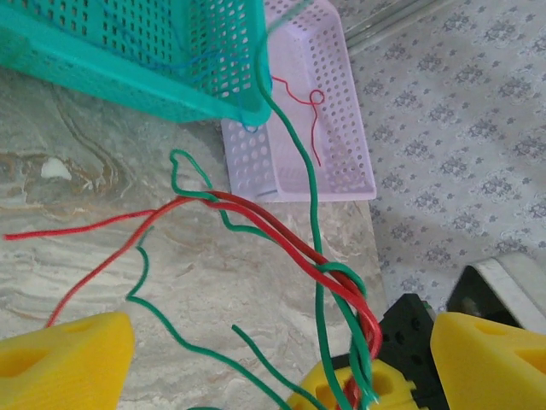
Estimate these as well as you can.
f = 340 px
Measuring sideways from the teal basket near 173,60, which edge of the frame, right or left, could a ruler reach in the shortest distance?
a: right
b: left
b
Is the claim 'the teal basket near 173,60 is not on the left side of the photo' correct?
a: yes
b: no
b
